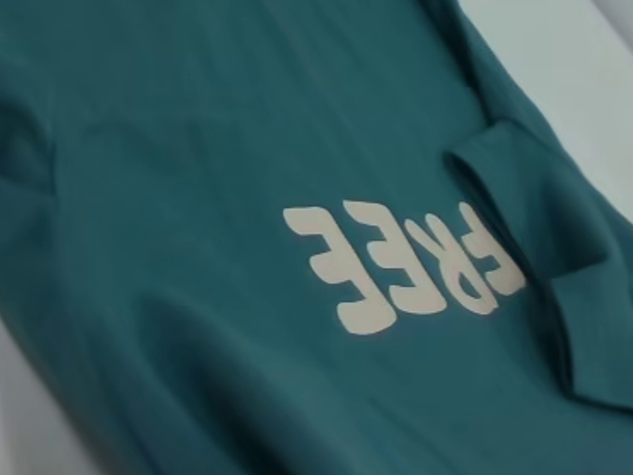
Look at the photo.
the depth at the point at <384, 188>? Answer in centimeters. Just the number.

44.2

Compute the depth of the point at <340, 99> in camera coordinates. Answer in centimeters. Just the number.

46.4

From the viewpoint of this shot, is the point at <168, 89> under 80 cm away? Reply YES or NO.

YES

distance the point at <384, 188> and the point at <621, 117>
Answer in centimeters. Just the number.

38.1

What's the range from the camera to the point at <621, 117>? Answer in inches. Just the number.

30.1

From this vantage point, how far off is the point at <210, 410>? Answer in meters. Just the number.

0.278

